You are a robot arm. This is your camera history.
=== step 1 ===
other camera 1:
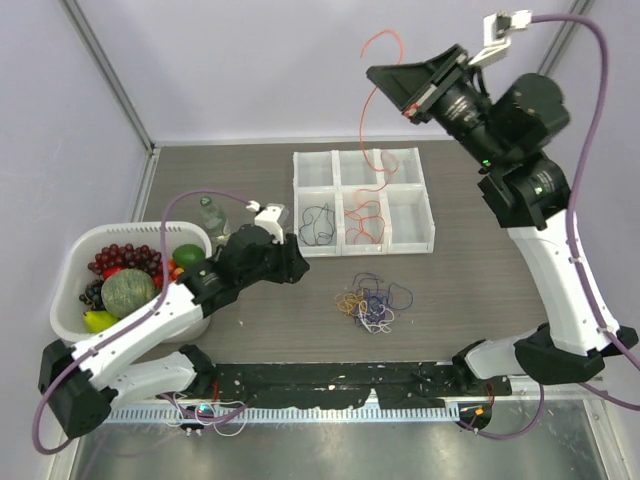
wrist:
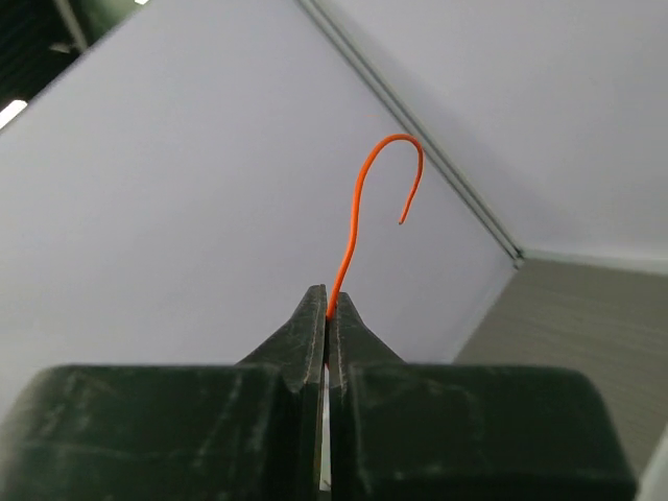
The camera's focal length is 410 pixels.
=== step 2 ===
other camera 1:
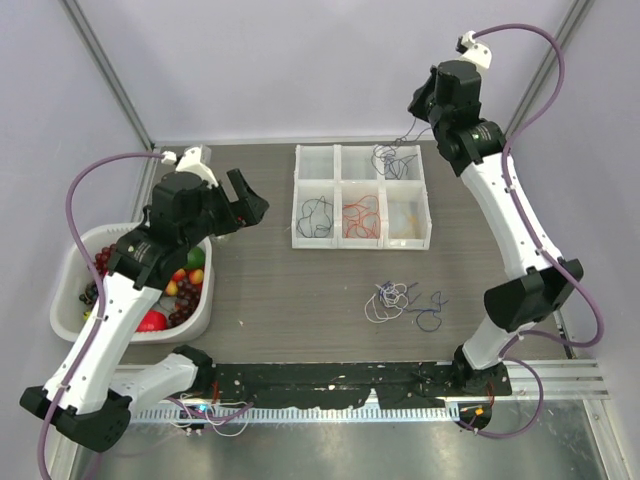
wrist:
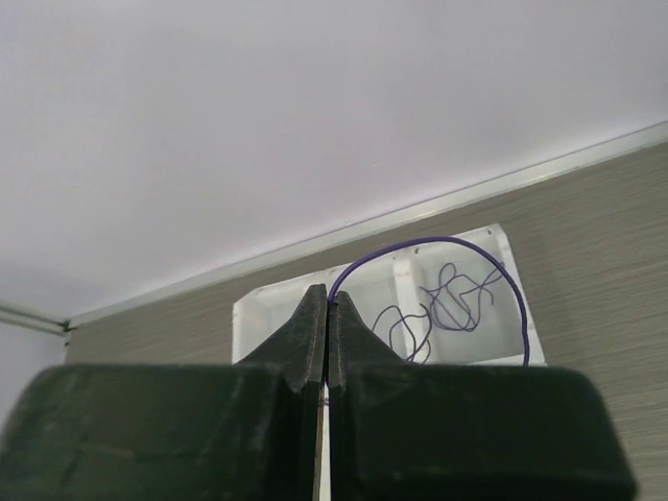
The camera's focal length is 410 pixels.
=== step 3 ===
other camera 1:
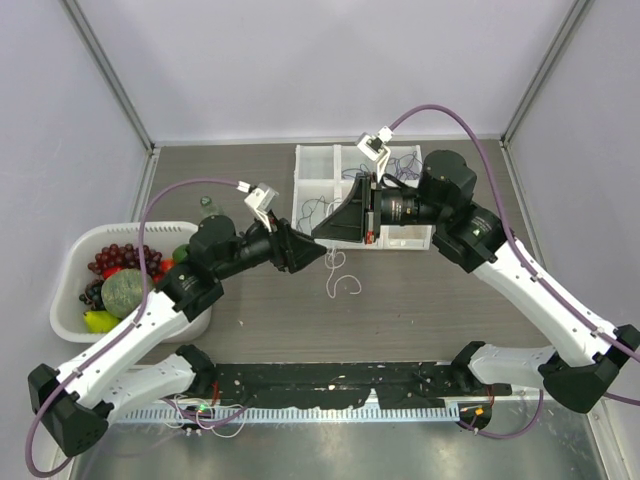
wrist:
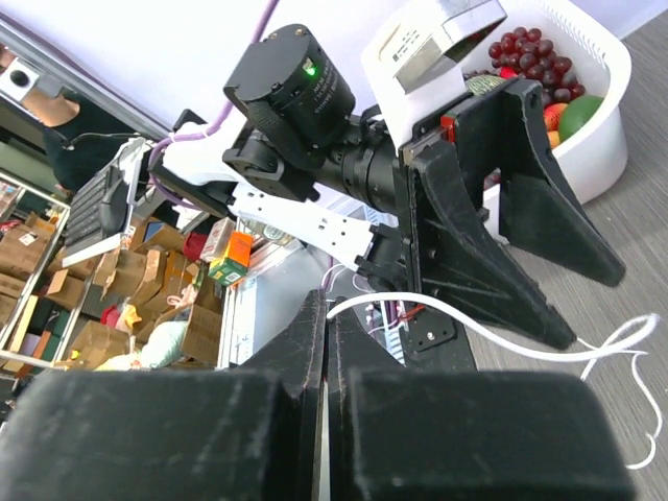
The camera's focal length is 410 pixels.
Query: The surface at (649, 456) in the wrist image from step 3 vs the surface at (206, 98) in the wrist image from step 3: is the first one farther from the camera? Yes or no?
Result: No
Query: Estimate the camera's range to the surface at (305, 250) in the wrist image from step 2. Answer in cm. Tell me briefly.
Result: About 66.0 cm from the camera.
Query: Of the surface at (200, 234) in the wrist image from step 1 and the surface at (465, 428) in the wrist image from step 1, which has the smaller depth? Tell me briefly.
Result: The nearer one is the surface at (465, 428) in the wrist image from step 1.
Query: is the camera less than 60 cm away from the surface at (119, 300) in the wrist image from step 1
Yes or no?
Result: No
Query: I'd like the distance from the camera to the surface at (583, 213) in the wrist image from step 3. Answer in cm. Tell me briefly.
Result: Close to 22.4 cm.
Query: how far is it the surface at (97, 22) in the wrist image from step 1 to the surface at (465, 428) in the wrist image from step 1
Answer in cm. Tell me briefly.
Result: Estimated: 434.0 cm.
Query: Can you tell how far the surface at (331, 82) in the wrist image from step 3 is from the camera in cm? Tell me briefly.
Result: Its depth is about 23.2 cm.
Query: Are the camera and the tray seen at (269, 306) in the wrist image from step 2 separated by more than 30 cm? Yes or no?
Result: Yes
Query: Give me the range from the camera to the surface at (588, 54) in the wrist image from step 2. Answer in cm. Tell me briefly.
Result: About 40.4 cm from the camera.
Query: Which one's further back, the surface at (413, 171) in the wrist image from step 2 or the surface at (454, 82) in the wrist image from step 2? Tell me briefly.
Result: Probably the surface at (413, 171) in the wrist image from step 2.
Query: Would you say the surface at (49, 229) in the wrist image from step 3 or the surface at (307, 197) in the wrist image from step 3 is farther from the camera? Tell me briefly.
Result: The surface at (49, 229) in the wrist image from step 3 is the more distant one.
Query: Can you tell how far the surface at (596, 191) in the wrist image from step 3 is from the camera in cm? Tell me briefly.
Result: About 49.8 cm.
